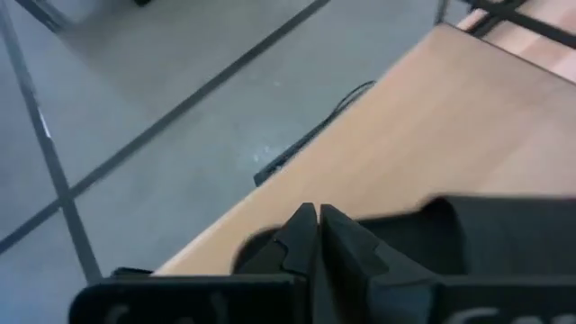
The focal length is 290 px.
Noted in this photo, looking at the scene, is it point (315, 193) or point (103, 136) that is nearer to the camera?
point (315, 193)

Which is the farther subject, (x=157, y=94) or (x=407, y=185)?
(x=157, y=94)

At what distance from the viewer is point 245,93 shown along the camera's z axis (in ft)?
5.077

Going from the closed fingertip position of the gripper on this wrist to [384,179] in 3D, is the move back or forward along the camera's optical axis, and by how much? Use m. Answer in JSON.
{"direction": "forward", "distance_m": 0.110}

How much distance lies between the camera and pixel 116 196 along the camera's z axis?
4.776 ft

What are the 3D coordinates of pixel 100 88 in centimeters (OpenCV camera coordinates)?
(-119.9, -48.2, 182.1)

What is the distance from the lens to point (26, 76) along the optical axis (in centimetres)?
205.7

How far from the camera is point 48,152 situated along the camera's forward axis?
169.9cm

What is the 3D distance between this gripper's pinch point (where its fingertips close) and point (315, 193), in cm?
11.9

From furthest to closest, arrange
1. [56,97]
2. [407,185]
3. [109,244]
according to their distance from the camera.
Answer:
[56,97], [109,244], [407,185]

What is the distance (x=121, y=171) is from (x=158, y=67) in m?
0.695

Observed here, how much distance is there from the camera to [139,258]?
4.241 feet

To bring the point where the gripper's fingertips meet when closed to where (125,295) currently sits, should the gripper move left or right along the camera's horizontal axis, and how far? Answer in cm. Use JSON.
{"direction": "left", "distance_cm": 3.0}

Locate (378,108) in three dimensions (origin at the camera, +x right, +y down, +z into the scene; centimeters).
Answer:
(7.4, -4.8, 24.5)

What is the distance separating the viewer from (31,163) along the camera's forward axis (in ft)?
5.551

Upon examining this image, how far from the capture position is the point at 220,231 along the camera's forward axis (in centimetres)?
23.1

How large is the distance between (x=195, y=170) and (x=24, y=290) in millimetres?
980

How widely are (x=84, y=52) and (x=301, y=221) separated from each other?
2.548m

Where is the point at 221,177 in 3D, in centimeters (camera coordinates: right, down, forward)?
(-31.9, 5.9, 136.0)

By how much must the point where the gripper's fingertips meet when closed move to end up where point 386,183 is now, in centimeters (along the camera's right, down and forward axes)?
(6.2, -0.5, 10.9)

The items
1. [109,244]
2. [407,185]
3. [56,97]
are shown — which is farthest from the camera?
[56,97]

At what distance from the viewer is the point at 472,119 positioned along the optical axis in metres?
0.223

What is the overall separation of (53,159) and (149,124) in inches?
24.76

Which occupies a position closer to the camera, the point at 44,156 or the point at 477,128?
the point at 477,128

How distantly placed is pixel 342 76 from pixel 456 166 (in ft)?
4.326

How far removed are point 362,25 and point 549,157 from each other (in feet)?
5.152

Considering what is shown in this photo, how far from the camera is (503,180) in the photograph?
0.200 meters
